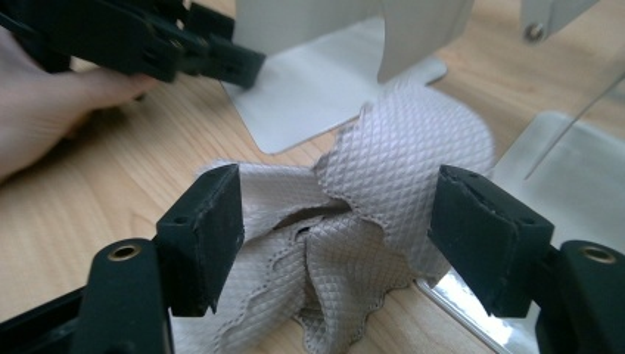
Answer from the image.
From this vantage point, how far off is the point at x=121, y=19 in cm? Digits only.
15.2
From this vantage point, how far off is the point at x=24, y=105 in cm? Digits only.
16.3
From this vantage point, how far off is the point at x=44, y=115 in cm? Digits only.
16.9
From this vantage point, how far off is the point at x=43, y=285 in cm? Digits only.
15.4
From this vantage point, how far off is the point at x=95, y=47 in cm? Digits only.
15.7
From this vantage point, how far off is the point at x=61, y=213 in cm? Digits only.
17.6
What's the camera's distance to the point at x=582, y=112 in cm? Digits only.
18.4
